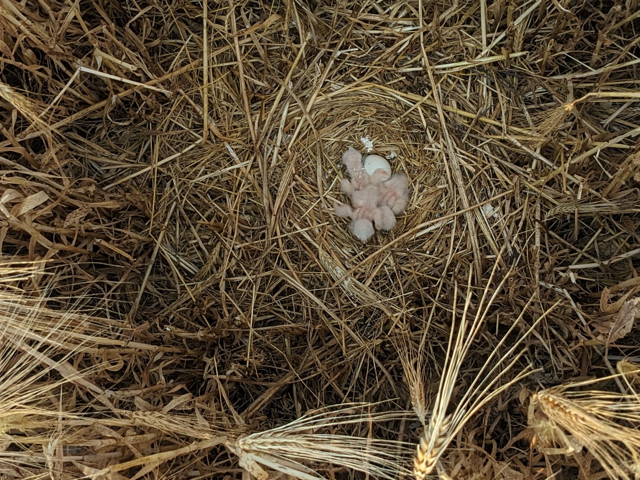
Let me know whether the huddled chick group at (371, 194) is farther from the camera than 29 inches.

yep

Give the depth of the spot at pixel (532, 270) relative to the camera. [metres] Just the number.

1.45

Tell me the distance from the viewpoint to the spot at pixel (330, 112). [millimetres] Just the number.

1621

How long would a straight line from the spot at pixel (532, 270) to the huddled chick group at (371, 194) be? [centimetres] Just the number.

27

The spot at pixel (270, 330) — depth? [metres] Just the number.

1.49

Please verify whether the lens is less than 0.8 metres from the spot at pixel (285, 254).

nope

